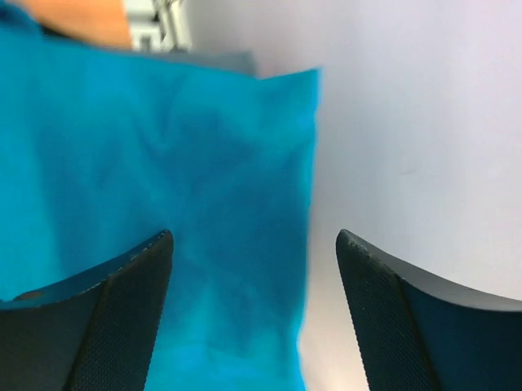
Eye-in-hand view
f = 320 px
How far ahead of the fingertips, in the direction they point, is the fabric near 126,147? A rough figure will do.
Roughly 3 cm
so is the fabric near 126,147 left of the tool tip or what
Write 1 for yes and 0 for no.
1
